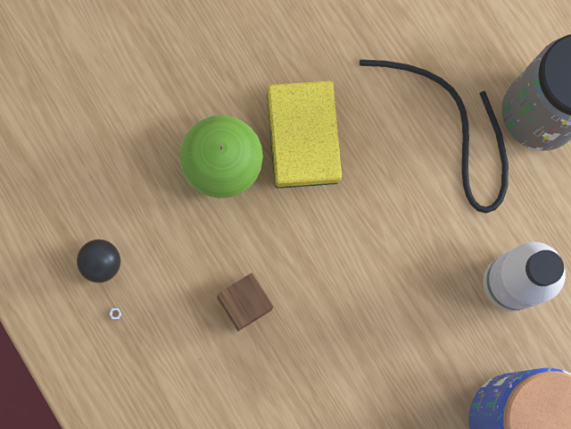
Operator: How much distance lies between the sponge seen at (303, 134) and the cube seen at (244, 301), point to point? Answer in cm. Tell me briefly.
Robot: Just about 16.7 centimetres.
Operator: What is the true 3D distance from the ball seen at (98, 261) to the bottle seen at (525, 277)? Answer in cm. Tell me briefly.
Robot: They're about 37.6 centimetres apart.
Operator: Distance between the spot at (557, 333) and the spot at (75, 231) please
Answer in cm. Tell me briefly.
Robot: It comes to 46.3 centimetres.
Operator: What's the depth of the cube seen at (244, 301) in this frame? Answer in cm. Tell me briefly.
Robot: About 106.2 centimetres from the camera.
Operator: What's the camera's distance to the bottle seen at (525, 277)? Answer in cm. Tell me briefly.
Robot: Maybe 101.5 centimetres.
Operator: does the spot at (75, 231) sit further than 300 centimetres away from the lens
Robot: No
